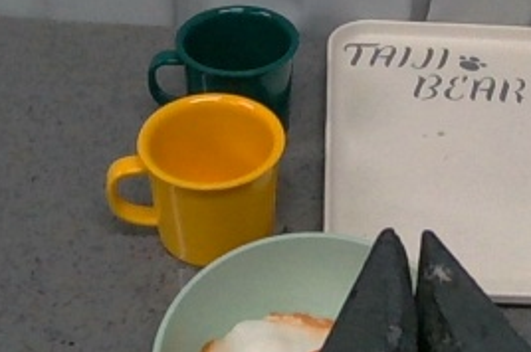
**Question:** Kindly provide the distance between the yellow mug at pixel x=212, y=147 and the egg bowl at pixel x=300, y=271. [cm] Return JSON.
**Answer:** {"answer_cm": 10}

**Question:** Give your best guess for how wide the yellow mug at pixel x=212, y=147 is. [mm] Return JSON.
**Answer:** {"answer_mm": 86}

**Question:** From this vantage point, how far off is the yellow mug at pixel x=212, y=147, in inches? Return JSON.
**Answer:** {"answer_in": 18}

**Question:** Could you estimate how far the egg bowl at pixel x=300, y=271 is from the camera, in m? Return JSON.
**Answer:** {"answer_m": 0.38}

